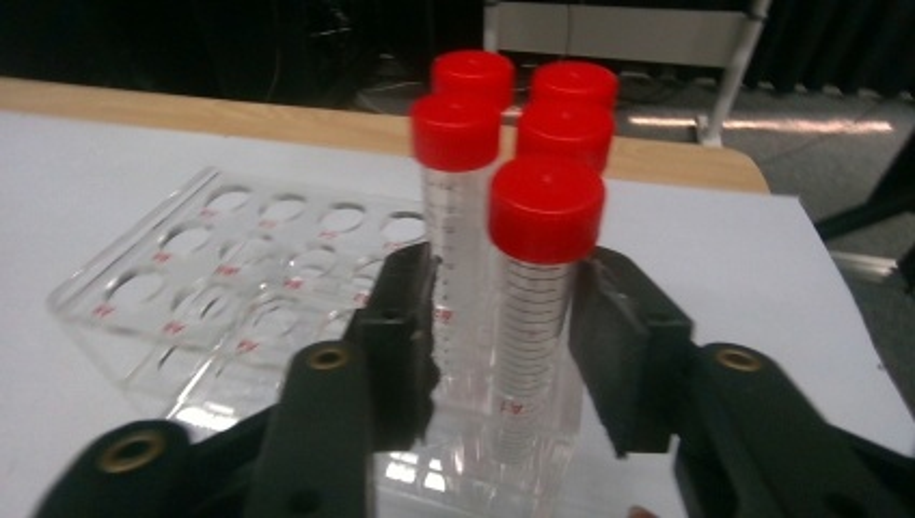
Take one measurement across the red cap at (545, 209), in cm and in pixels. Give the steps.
Real span ≈ 1.9 cm
Edge pixels: (489, 205), (601, 213)
Span in the image = √((601 - 489)² + (213 - 205)²) = 112 px
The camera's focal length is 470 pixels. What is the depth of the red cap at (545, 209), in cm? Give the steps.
Depth = focal length · real span / span in the image = 470 · 1.9 / 112 = 8.0 cm
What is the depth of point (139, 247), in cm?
15.7
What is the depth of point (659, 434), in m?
0.08
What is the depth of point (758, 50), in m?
1.75
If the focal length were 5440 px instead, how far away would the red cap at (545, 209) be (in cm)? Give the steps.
Depth = focal length · real span / span in the image = 5440 · 1.9 / 112 = 92.3 cm
